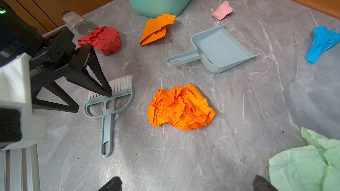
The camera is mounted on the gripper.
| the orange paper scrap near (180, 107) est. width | 11.5 cm. |
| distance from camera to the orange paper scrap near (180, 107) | 24.8 cm. |
